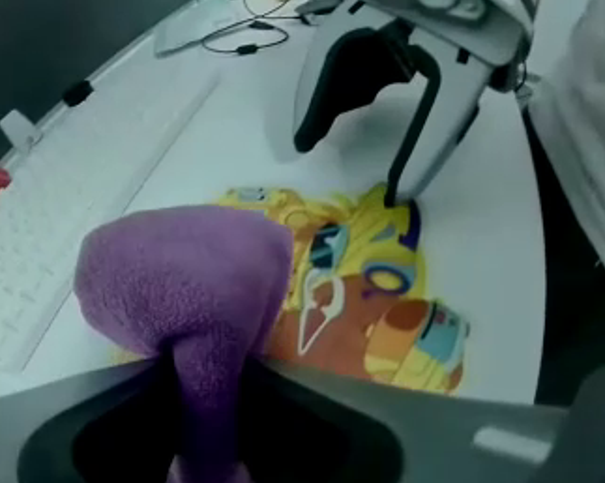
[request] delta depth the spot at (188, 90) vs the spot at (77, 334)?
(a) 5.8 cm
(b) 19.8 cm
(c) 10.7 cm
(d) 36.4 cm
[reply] c
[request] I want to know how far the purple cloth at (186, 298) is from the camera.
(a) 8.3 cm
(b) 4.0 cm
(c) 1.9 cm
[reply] a
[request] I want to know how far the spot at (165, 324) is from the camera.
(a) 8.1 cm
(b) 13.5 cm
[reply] a
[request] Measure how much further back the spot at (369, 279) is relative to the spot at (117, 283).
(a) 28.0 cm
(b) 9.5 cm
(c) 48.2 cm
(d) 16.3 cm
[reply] b
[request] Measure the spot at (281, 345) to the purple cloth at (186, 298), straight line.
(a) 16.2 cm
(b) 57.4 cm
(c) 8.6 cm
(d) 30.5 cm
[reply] c
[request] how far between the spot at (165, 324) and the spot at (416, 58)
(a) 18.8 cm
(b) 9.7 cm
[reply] a
